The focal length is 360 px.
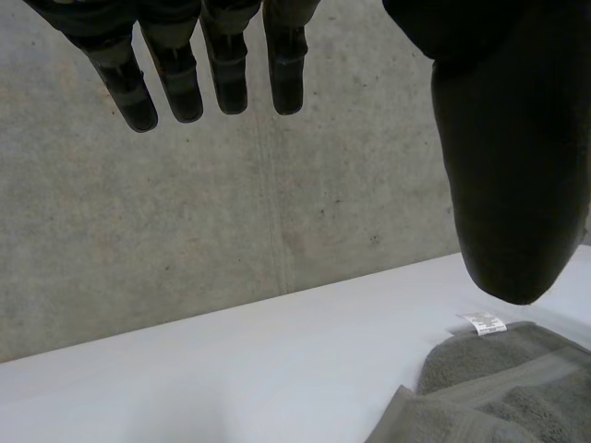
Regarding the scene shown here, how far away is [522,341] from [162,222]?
1.850 ft

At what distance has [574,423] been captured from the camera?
30.8 centimetres

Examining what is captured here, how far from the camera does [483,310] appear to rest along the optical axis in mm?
585

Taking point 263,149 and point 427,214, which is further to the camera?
point 427,214

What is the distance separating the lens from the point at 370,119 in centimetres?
73.8

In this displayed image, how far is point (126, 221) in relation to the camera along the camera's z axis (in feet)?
2.03

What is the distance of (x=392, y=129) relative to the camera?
75.7 centimetres

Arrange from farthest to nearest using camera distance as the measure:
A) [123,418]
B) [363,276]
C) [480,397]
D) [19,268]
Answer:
[363,276], [19,268], [123,418], [480,397]

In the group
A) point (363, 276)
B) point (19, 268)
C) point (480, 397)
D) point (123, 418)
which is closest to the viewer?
point (480, 397)

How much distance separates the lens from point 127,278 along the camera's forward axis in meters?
0.63

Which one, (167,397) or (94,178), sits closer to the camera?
(167,397)

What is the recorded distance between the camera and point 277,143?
2.244 ft

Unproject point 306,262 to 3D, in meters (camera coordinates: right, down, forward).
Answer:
(0.020, 0.077, 0.735)

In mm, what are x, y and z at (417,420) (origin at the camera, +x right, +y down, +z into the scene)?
(109, 175, 322)

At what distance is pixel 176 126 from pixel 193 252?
223 mm

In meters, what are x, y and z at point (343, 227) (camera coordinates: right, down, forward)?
(0.098, 0.006, 0.752)

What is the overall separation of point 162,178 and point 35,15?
298mm

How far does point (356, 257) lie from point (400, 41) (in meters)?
0.45

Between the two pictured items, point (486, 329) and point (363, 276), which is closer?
point (486, 329)

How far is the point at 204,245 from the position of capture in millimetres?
665

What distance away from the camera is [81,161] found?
585 millimetres

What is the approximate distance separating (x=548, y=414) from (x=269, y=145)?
553 millimetres

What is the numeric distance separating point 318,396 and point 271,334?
0.17 meters
